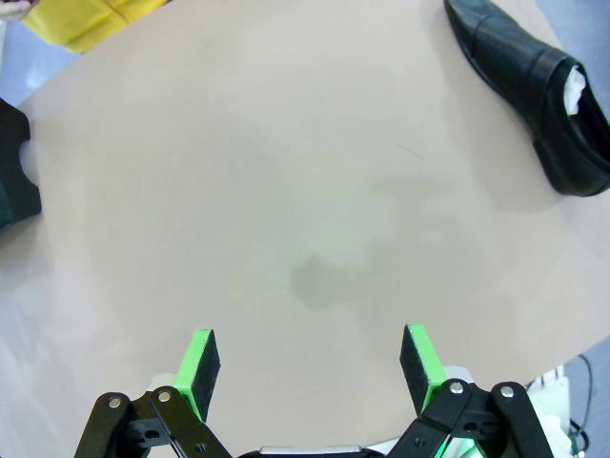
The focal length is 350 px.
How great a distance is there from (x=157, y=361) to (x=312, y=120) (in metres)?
0.322

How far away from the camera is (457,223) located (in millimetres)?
328

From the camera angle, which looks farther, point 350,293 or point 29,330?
point 29,330

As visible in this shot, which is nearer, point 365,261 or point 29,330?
point 365,261

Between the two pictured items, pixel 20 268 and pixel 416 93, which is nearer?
pixel 416 93

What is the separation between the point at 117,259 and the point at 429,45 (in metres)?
0.433

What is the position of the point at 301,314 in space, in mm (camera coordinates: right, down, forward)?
(-3, 79, 346)

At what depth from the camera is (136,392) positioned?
14.55 inches

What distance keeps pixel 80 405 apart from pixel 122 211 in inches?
11.56

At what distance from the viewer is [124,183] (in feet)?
1.198

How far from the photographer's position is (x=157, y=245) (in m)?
0.362

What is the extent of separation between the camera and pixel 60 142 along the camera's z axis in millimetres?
376

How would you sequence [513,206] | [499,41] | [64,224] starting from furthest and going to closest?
[64,224] → [513,206] → [499,41]

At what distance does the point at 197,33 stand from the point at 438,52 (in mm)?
281

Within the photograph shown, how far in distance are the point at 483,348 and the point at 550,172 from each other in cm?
20.5

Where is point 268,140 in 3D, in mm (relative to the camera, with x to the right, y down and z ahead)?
(-38, -99, 347)

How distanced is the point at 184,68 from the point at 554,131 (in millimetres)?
399

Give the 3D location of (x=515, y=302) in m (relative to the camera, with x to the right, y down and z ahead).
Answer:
(0.227, 0.071, 0.322)

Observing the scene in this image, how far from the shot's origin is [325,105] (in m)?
0.340

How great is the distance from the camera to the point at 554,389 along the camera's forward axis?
0.427 metres

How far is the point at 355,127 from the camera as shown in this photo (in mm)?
337

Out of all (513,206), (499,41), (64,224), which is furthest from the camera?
(64,224)

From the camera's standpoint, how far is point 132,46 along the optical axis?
363 mm
